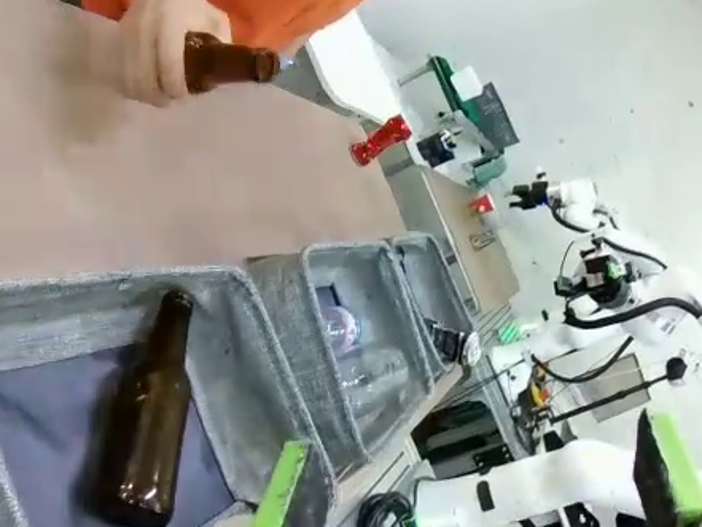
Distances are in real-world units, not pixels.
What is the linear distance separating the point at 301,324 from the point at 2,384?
0.27 metres

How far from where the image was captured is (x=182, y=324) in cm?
44.5

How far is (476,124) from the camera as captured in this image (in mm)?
2365

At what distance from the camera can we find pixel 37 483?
0.31 metres

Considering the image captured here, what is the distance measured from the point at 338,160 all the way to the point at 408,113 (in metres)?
1.29

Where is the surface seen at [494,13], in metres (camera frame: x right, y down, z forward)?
(0.806, -1.439, 3.033)

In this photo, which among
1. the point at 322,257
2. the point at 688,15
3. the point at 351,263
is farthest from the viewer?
the point at 688,15

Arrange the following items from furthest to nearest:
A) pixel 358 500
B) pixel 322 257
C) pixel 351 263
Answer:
1. pixel 358 500
2. pixel 351 263
3. pixel 322 257

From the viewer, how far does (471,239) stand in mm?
2277

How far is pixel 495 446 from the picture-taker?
6.526 feet

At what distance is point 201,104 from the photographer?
2.261 feet

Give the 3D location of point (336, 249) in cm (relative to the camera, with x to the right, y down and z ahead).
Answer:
(-1.6, -1.6, 63.4)

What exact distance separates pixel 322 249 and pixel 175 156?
19.2 centimetres

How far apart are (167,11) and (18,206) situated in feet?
0.64

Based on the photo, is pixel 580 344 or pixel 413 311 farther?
pixel 580 344

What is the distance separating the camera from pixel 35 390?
0.34 metres

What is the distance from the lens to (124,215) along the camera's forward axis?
0.50 metres

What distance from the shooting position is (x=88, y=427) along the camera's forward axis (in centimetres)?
36.5

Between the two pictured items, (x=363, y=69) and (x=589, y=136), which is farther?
(x=589, y=136)

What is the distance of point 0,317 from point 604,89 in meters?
3.56

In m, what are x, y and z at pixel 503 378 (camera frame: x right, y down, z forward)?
(0.550, 0.412, 2.005)

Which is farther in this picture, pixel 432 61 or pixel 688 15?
pixel 688 15

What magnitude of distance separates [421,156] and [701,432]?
2493mm
